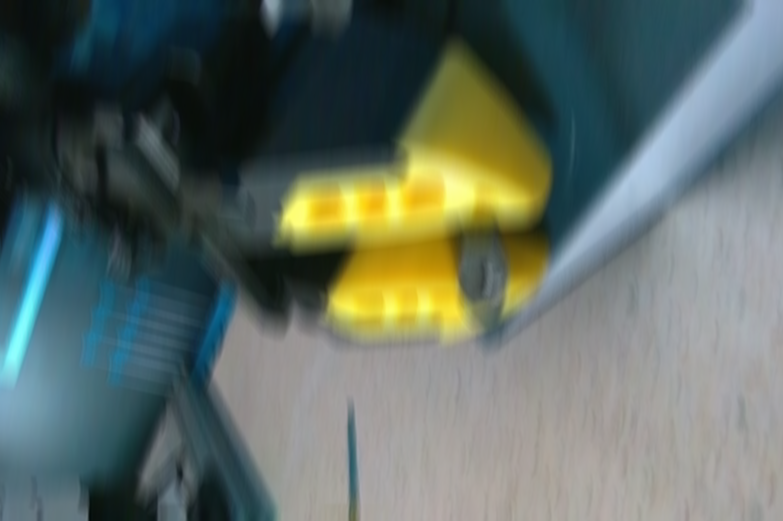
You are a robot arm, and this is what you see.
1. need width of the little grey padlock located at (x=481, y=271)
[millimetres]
12 mm, roughly.
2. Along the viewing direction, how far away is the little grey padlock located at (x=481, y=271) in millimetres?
I'd say 145 mm.
